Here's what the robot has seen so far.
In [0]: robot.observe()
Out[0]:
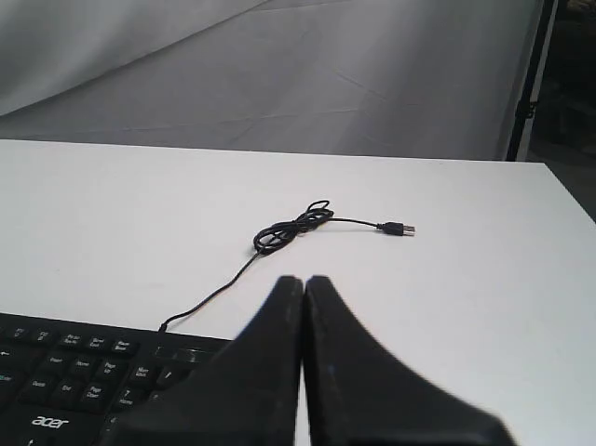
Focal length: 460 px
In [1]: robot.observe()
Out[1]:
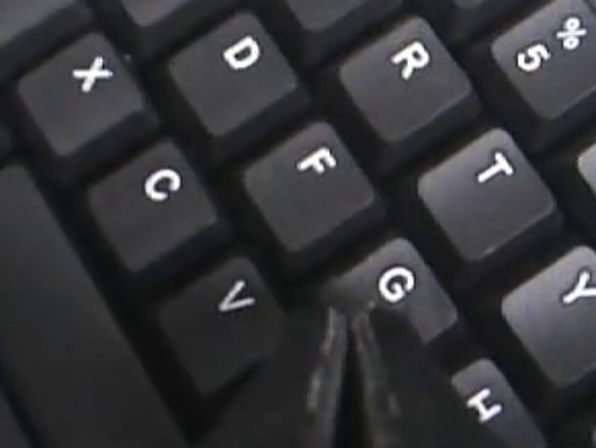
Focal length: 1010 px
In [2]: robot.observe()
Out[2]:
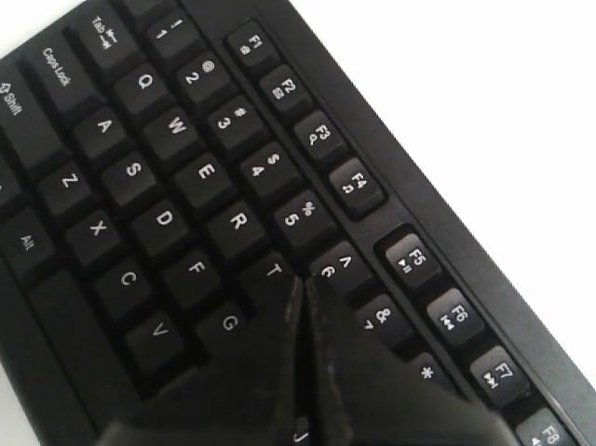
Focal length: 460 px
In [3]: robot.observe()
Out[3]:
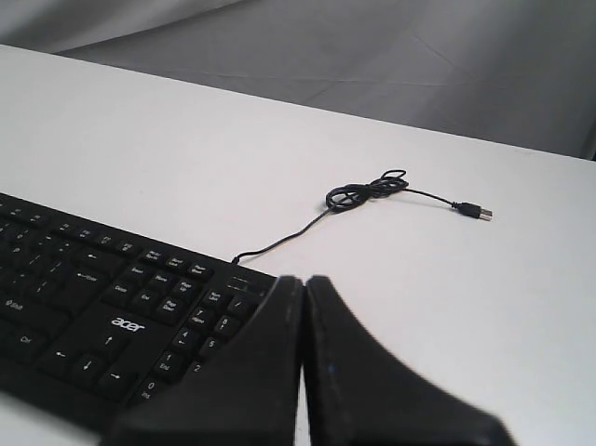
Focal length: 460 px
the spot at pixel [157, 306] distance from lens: 0.313m.
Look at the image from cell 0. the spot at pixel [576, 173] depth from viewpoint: 2.132m.
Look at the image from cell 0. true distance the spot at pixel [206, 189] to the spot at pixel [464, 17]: 0.712m.
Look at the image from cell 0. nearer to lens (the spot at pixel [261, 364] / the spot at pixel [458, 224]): The spot at pixel [261, 364].
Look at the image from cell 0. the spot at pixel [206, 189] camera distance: 0.578m.
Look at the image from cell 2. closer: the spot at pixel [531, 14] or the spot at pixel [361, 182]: The spot at pixel [361, 182].
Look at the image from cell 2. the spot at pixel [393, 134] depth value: 0.144m.
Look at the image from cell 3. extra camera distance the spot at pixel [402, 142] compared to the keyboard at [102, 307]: 0.303m.
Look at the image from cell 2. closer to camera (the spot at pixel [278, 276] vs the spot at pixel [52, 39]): The spot at pixel [278, 276].
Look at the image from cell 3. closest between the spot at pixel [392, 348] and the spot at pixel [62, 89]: The spot at pixel [392, 348].
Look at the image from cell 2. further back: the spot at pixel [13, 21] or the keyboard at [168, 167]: The spot at pixel [13, 21].
